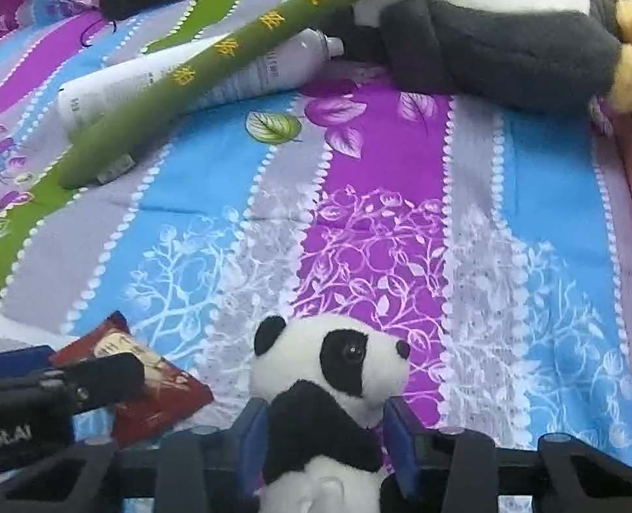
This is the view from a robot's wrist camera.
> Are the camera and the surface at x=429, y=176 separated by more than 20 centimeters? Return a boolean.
True
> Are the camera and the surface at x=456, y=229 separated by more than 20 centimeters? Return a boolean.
True
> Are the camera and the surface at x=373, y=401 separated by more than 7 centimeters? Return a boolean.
True
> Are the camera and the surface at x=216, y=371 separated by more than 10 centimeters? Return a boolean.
True
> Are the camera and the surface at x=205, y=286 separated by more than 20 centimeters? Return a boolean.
True
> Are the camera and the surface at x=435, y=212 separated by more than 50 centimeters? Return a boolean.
False
